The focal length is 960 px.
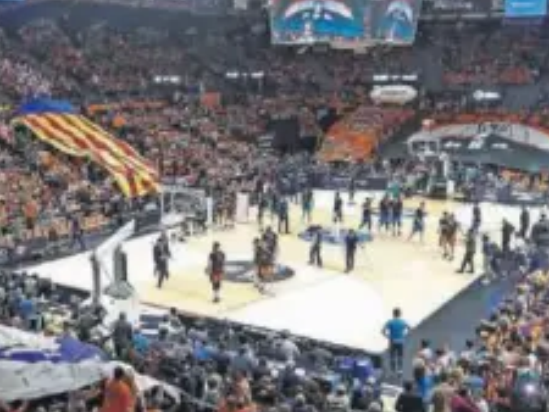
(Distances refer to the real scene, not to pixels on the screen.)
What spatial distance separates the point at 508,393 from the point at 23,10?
35.6m

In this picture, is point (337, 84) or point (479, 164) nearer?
point (479, 164)

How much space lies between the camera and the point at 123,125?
40.2m

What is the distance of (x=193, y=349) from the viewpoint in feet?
49.6

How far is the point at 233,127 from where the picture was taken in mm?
48317

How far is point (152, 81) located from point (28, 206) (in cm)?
2203

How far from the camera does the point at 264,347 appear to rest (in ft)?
54.6

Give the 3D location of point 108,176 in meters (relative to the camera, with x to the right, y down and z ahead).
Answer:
(-5.59, -1.00, 31.98)

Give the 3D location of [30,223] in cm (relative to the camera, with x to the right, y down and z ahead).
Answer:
(-688, 48, 2648)

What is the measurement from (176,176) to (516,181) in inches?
565

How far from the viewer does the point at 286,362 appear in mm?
15045

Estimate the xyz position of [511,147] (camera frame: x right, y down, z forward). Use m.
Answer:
(10.84, -2.71, 47.19)

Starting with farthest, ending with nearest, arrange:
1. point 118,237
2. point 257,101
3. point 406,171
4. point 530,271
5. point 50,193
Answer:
point 257,101 → point 406,171 → point 50,193 → point 530,271 → point 118,237

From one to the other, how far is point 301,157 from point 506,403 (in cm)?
3565

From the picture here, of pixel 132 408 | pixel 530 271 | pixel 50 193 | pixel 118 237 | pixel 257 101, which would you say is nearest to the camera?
pixel 132 408

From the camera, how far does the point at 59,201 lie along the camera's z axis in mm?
29095

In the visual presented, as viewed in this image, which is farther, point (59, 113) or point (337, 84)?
point (337, 84)

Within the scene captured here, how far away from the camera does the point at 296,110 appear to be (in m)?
53.2

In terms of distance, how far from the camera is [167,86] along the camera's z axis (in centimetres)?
4890

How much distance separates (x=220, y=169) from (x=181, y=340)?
22378 mm

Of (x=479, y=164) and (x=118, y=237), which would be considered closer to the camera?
(x=118, y=237)

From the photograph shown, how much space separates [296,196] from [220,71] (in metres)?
18.7

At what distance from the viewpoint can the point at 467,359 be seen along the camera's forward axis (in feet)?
49.2
